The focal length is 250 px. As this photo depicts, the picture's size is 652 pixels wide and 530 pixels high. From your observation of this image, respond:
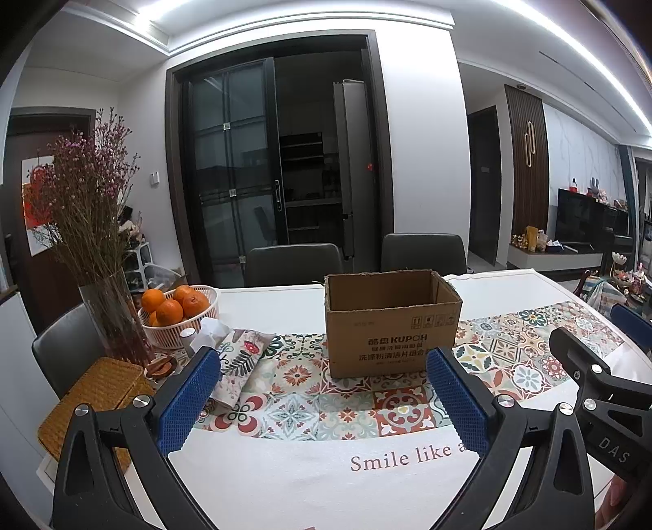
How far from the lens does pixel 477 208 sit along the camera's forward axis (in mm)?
3050

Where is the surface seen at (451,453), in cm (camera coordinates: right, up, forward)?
(18.2, -25.0, 25.6)

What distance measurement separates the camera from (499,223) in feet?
8.246

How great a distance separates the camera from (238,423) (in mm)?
345

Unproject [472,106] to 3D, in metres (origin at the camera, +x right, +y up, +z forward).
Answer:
(2.100, 2.400, 2.441)

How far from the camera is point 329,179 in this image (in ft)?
10.974

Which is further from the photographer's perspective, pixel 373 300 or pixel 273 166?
pixel 273 166

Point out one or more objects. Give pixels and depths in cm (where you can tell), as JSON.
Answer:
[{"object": "woven mat", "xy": [94, 396]}, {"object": "floral tissue pouch", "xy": [241, 359], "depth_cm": 43.3}]

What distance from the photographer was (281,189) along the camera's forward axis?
5.266ft

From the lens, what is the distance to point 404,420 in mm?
330

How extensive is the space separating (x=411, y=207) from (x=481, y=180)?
226.1cm

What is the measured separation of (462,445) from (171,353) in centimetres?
62.5

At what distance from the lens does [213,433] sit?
322 millimetres

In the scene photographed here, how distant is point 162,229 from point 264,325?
153.5 cm

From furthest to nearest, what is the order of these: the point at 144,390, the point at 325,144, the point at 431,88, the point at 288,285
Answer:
1. the point at 325,144
2. the point at 431,88
3. the point at 288,285
4. the point at 144,390

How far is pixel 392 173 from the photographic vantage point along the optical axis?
1449mm

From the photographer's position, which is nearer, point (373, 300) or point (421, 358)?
point (421, 358)

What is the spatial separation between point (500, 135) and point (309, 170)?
2632mm
